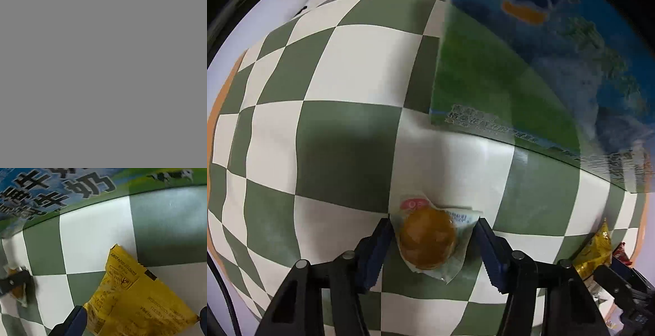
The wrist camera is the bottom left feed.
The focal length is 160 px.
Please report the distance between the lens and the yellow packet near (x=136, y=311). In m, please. about 0.111 m
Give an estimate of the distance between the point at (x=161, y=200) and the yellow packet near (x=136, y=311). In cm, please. about 8.4 cm
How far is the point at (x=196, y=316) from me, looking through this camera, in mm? about 94 mm
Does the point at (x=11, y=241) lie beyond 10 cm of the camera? yep
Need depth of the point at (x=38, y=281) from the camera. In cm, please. about 18.4 cm
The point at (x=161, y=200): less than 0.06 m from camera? nope
